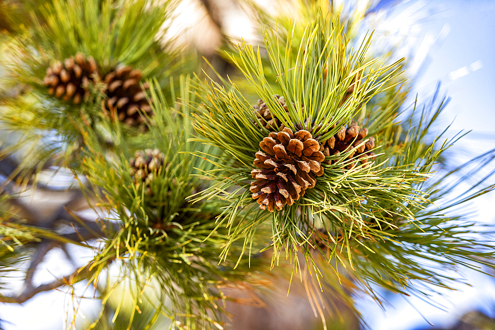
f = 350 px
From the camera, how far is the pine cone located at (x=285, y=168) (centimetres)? Approx. 29.4 centimetres.
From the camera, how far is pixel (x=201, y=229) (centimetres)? Approx. 39.6 centimetres.
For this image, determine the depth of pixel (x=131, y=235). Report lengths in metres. Approx. 0.370 metres.
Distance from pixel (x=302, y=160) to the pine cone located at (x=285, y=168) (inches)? Approx. 0.6 inches.
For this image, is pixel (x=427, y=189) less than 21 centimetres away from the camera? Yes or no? No.
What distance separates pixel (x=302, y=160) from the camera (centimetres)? Approx. 29.5 centimetres.
